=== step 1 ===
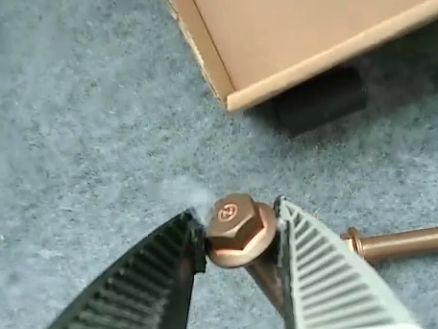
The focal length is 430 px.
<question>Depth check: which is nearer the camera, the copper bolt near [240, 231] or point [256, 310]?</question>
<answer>the copper bolt near [240, 231]</answer>
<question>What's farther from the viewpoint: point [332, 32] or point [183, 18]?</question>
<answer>point [332, 32]</answer>
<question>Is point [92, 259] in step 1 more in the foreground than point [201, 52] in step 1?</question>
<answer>no</answer>
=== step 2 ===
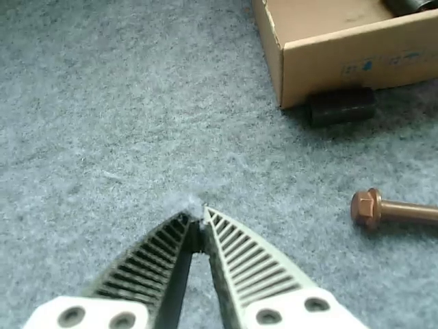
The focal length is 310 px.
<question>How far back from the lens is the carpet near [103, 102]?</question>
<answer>about 22.3 cm</answer>
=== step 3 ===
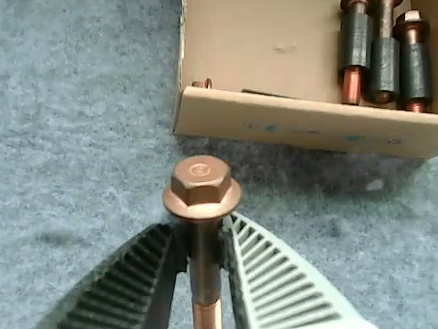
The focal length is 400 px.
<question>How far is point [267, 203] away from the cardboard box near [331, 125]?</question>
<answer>about 5.3 cm</answer>
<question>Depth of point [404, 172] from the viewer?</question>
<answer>about 23.3 cm</answer>
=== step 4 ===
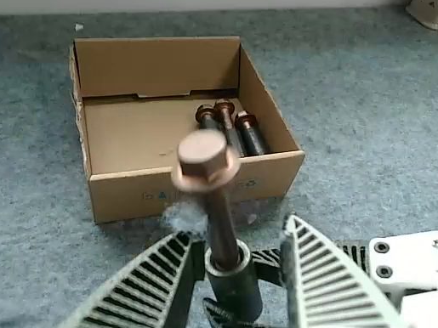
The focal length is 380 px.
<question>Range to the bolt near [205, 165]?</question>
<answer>about 10.0 cm</answer>
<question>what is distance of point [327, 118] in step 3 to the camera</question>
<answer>about 18.0 cm</answer>
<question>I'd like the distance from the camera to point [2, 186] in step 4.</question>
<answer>about 28.1 cm</answer>
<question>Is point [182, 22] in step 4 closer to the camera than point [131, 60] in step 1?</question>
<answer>no</answer>
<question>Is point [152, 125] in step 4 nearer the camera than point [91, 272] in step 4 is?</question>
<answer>no</answer>
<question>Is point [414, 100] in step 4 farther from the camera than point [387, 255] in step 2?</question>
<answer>yes</answer>
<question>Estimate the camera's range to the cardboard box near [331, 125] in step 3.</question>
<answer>about 19.0 cm</answer>
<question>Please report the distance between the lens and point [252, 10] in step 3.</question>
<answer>about 24.0 cm</answer>
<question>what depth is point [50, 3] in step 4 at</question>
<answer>about 44.2 cm</answer>
